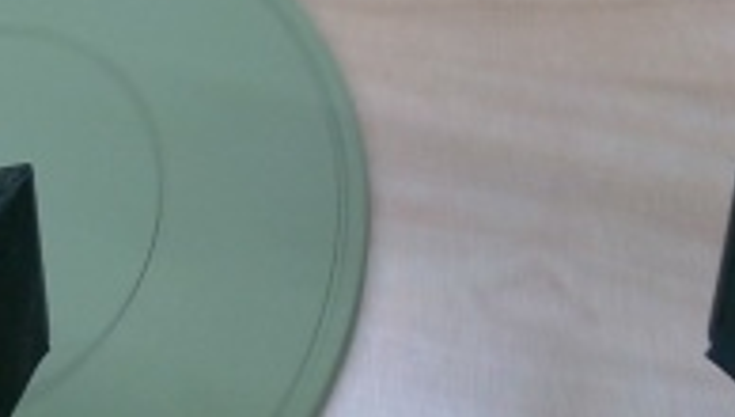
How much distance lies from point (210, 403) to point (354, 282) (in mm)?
34

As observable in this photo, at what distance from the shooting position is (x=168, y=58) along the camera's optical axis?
174 millimetres

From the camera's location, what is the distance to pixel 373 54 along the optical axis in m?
0.174

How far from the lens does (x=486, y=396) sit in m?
0.150

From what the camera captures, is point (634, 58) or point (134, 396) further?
point (634, 58)

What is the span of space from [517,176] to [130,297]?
0.257ft

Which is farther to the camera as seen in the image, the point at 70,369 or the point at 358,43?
the point at 358,43

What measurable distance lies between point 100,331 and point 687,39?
5.18 inches

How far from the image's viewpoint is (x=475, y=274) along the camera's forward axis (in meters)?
0.157

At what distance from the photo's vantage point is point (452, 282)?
0.157 meters

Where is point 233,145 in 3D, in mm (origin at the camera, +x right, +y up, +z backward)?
(-28, 13, -167)

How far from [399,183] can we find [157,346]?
5.6 centimetres

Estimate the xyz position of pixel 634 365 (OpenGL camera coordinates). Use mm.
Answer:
(47, -28, -151)

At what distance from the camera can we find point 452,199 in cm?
16.2

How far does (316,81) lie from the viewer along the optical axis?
6.74 inches

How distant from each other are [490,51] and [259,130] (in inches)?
2.01

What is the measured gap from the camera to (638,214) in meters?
0.160

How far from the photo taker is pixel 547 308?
15.5 cm

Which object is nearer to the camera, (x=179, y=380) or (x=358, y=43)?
(x=179, y=380)

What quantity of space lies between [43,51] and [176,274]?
0.201 feet

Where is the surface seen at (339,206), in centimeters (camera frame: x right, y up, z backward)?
(-0.6, 0.1, -16.2)
